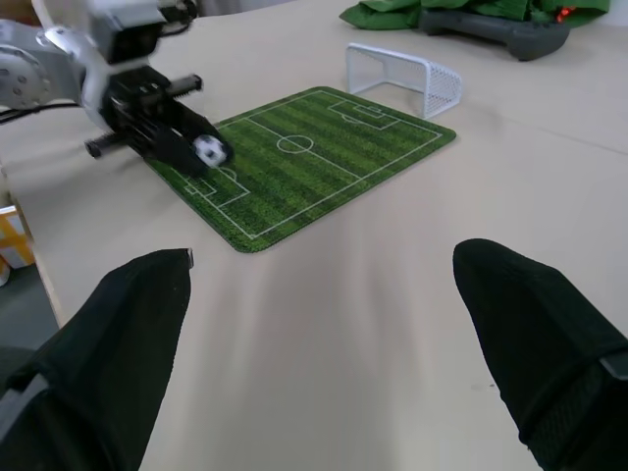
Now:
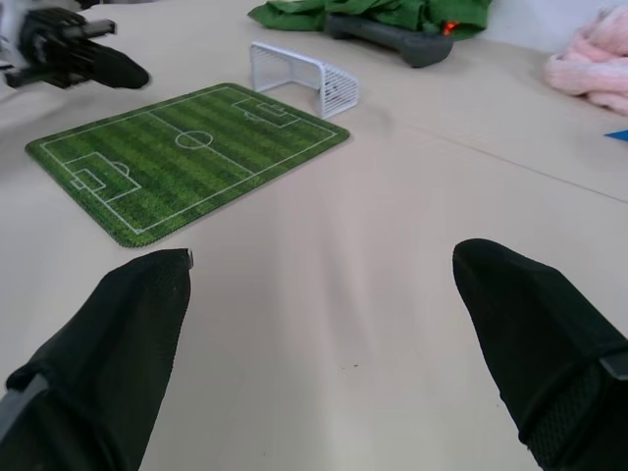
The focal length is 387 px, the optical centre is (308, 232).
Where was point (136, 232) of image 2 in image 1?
[251, 237]
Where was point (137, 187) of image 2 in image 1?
[246, 193]
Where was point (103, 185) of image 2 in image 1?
[214, 191]
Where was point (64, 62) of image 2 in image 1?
moved
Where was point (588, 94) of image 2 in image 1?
out of view
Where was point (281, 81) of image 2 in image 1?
[374, 82]
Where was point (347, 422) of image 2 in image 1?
[496, 454]
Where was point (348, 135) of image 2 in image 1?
[455, 136]
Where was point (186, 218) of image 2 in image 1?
[298, 223]
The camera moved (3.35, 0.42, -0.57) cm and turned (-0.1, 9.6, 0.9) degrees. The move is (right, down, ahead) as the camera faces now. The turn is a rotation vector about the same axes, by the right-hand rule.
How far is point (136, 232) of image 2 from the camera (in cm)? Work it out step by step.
Same point in image 1: (251, 237)
Lens distortion: small
Without the rotation = (251, 237) rotated by (0.1, -9.6, -0.9) degrees = (183, 238)
Shift in x = 183 − 136 = 47 px
Pixels from centre = 183 − 308 = -125 px
Depth = (focal length × move right − pixels from centre × move ahead) ÷ shift = (387 × 3.35 − (-125) × (-0.57)) ÷ 47 = (1296.45 − 71.25) ÷ 47 = 1225.2 ÷ 47 = 26.1 cm
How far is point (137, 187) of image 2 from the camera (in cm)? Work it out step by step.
Same point in image 1: (246, 193)
Lens distortion: small
Without the rotation = (246, 193) rotated by (0.1, -9.6, -0.9) degrees = (176, 192)
Shift in x = 176 − 137 = 39 px
Pixels from centre = 176 − 308 = -132 px
Depth = (focal length × move right − pixels from centre × move ahead) ÷ shift = (387 × 3.35 − (-132) × (-0.57)) ÷ 39 = (1296.45 − 75.24) ÷ 39 = 1221.21 ÷ 39 = 31.3 cm
